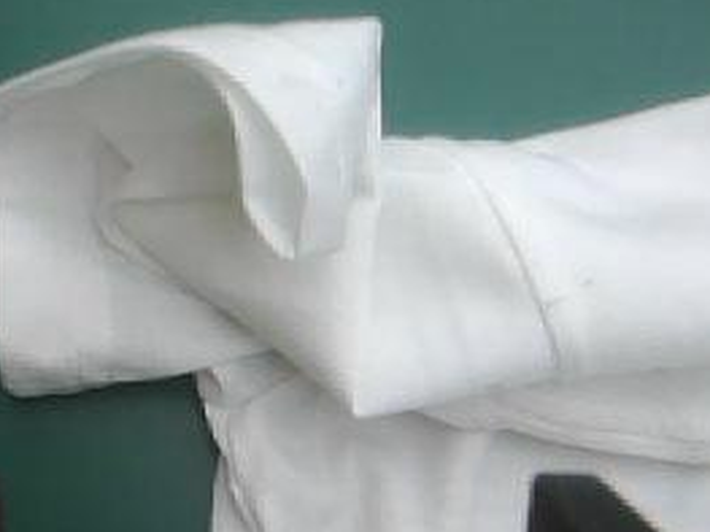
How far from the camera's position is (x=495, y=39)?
1.025 feet

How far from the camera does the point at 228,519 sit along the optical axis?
0.286 metres

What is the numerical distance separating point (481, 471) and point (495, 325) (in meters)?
0.039

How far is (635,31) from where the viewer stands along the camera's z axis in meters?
0.317

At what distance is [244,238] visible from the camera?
0.930 ft

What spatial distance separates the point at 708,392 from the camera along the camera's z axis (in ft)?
0.994

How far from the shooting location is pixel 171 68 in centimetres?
27.4

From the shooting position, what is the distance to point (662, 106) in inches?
12.23

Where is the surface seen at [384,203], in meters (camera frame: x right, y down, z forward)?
(0.006, -0.013, 0.278)

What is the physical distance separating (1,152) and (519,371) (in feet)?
0.399

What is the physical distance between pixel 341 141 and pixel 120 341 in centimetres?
6.8

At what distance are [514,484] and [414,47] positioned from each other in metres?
0.102

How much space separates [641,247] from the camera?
0.927ft

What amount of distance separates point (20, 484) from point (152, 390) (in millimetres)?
34

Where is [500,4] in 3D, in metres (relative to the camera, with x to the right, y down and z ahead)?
(0.034, -0.062, 0.314)

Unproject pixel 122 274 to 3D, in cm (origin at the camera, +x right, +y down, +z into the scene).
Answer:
(-5.1, 0.2, 29.1)

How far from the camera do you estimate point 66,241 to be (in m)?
0.290
